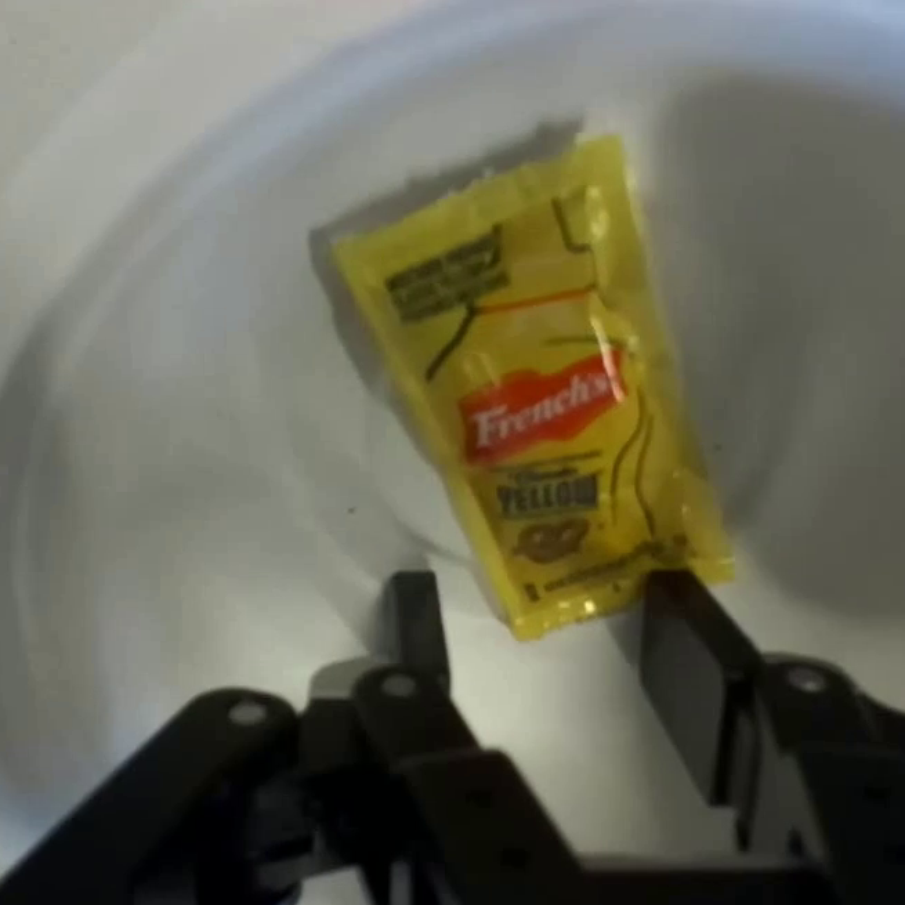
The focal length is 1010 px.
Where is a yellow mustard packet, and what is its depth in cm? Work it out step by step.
Pixel: (503, 285)
Edge pixels: (418, 433), (670, 355)
Size in pixels = √((670 − 418)² + (433 − 355)²) = 264 px
Physical size ≈ 4.0 cm
Depth = focal length × physical size / size in pixels = 1010 × 4.0 / 264 = 15.3 cm
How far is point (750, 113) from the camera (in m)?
0.145
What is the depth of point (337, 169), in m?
0.141
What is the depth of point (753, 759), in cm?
13.0
